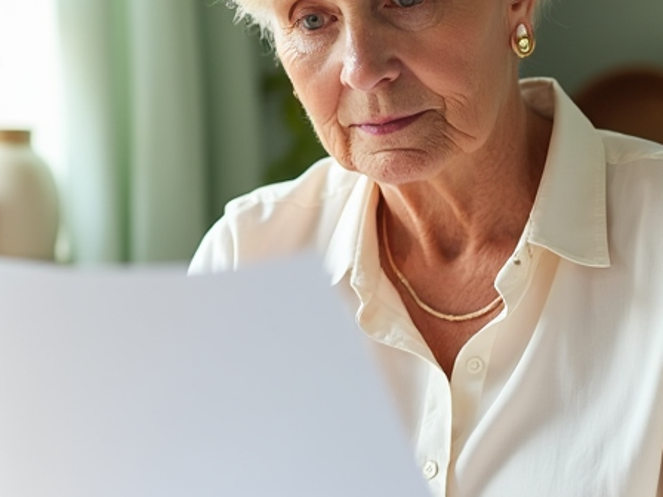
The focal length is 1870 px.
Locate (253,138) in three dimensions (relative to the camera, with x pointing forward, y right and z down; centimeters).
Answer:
(321, -13, -19)

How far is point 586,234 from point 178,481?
662 mm

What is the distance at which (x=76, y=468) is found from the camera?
958 millimetres

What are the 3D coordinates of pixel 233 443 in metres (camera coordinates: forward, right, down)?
(0.90, -0.05, 0.09)

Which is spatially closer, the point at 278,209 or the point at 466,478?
the point at 466,478

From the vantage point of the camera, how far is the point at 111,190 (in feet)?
9.90

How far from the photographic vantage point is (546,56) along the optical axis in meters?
3.91

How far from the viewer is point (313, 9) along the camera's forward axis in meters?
1.61

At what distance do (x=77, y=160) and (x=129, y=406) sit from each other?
2.14 meters

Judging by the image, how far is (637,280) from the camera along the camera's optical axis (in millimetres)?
1491

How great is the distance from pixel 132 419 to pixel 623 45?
9.83ft

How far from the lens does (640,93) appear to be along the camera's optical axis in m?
3.69

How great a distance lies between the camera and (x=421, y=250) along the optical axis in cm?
168

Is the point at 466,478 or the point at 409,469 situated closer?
the point at 409,469

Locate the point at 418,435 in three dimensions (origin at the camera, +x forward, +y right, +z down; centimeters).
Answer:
(152, 7, 15)

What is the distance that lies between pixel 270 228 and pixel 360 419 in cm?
87

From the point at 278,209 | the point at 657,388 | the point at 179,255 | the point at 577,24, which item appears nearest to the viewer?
the point at 657,388

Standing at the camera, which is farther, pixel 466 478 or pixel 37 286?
pixel 466 478

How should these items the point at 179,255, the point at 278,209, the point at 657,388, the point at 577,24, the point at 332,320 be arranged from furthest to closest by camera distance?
the point at 577,24 > the point at 179,255 > the point at 278,209 > the point at 657,388 > the point at 332,320

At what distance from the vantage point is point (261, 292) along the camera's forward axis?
83cm

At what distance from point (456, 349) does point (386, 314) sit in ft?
0.22

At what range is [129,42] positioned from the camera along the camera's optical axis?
9.98ft

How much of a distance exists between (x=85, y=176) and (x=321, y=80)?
1.46 metres
